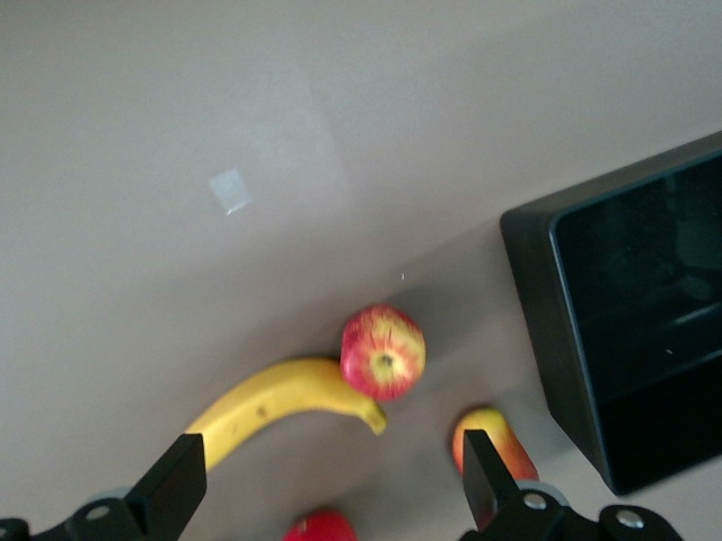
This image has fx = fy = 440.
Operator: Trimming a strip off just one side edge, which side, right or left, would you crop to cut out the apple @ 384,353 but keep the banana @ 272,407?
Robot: right
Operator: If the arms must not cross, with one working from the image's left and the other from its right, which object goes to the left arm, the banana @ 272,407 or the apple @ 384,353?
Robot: the banana
